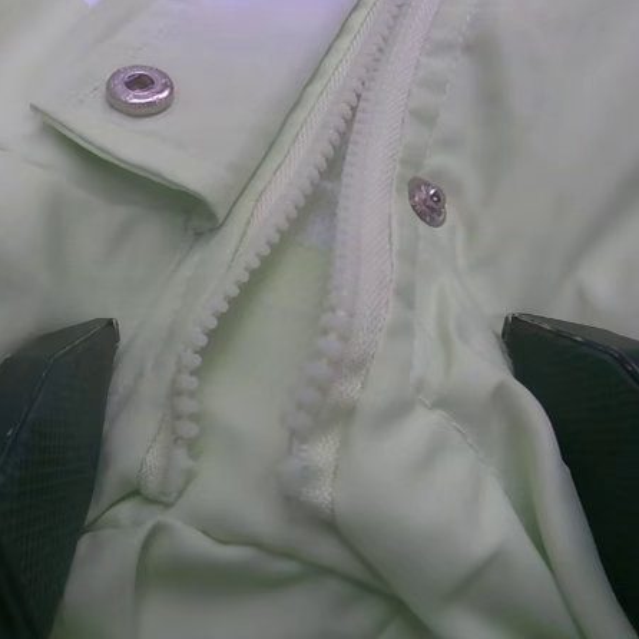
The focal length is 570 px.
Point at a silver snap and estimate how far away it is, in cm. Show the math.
Position in the image: (139, 89)
Edges: (106, 90), (174, 90)
Apparent size = 174 - 106 = 68 px
Actual size ≈ 1.2 cm
Distance = focal length * actual size / apparent size = 570 * 1.2 / 68 = 10.1 cm
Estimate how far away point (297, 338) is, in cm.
8.9
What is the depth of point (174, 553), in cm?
7.7
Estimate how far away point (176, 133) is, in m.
0.098
